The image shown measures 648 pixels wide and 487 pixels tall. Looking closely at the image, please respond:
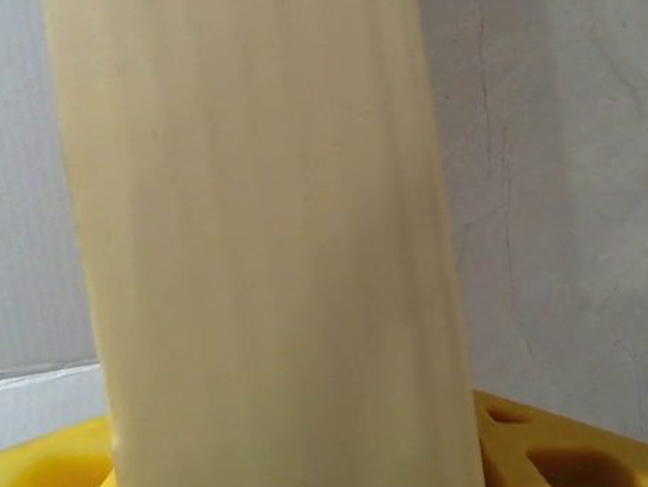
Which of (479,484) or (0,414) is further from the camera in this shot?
(0,414)

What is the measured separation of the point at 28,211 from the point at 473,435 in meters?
0.180

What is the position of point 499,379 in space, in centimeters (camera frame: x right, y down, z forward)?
(6.8, 5.2, 21.9)

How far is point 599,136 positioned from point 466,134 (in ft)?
0.175

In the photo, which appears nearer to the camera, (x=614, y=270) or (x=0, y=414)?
(x=0, y=414)

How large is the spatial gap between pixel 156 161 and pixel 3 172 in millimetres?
166

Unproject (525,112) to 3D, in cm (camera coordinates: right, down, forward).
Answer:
(7.7, -5.0, 21.1)

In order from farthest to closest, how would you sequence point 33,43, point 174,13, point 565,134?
point 565,134 → point 33,43 → point 174,13

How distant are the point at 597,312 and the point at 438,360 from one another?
186mm

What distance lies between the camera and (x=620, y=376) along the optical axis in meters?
0.225

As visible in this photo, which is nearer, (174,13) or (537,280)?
(174,13)

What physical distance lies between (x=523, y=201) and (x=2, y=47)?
198mm

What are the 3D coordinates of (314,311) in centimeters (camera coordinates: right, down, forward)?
(-0.1, 0.7, 5.9)

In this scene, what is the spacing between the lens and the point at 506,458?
70 millimetres

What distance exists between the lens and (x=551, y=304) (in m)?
0.219

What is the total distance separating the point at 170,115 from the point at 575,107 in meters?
0.197

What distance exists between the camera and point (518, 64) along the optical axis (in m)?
0.209

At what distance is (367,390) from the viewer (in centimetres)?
6.0

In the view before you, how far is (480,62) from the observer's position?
20.7 centimetres

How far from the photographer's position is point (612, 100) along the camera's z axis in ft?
0.702

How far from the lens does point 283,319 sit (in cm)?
5.9

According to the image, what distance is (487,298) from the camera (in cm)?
21.6

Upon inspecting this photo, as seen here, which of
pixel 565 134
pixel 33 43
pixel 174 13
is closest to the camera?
pixel 174 13
